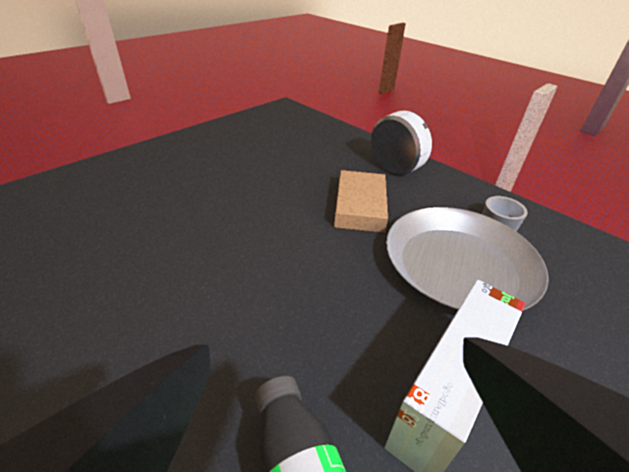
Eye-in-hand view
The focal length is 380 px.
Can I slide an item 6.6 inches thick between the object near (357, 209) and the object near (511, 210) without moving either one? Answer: no
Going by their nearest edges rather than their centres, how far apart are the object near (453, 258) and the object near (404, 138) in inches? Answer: 3.3
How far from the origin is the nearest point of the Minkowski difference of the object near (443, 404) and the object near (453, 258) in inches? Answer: 0.4
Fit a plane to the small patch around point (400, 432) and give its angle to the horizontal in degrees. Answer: 90
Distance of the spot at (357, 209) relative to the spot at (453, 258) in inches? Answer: 4.7
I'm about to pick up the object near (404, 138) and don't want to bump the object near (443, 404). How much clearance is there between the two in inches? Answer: 9.8
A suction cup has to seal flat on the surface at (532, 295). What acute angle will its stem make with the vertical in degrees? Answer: 45
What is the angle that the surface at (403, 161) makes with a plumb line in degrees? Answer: 0
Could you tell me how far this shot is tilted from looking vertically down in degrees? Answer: 50
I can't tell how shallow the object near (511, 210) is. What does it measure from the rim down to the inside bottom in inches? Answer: 0.8
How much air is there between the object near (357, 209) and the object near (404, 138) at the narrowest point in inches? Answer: 1.4
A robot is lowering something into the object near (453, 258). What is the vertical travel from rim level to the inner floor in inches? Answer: 0.7
